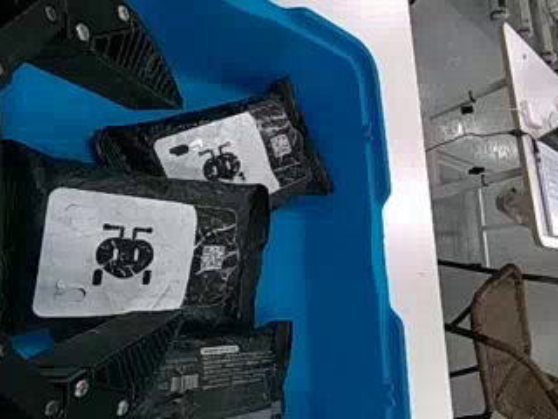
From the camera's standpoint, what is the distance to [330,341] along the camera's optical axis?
0.28 meters

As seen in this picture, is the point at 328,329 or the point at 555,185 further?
the point at 555,185

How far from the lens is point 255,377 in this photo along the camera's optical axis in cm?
22.0

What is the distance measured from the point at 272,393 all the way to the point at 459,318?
3.537 ft

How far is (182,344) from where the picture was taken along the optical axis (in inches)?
7.91

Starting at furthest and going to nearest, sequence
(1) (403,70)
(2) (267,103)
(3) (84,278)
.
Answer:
(1) (403,70)
(2) (267,103)
(3) (84,278)

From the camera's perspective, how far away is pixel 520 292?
132.1 cm

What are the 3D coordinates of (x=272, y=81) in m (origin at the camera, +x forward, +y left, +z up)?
(0.291, 0.004, 0.098)

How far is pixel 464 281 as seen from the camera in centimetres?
192.0

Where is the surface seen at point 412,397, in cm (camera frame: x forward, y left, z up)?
(36.7, -13.4, -18.9)

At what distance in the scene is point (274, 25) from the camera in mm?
239

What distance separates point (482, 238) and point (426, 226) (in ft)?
5.93

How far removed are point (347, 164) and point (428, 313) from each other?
0.728 feet

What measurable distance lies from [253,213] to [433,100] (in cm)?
217.0

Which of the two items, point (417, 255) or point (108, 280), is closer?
point (108, 280)

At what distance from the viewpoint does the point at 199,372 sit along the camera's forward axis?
20.2 centimetres

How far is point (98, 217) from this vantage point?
172 millimetres

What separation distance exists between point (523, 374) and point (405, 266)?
47.34 inches

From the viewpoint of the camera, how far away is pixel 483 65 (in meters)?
2.59

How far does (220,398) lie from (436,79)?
7.703 ft

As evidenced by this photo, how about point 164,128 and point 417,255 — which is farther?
point 417,255

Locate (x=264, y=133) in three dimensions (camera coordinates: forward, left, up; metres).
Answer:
(0.257, 0.009, 0.051)

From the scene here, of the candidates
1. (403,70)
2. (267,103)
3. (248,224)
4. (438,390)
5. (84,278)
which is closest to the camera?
(84,278)
